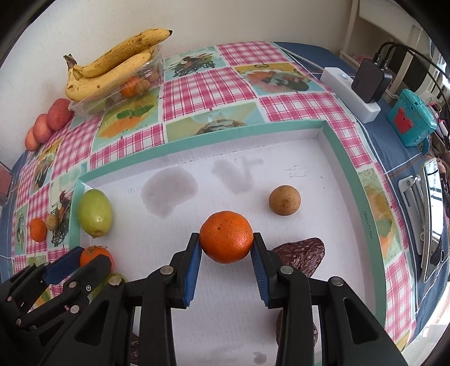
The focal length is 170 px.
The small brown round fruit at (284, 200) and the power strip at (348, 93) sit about 221 mm from each other.
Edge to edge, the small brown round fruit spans 27 mm.
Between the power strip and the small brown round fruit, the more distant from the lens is the power strip.
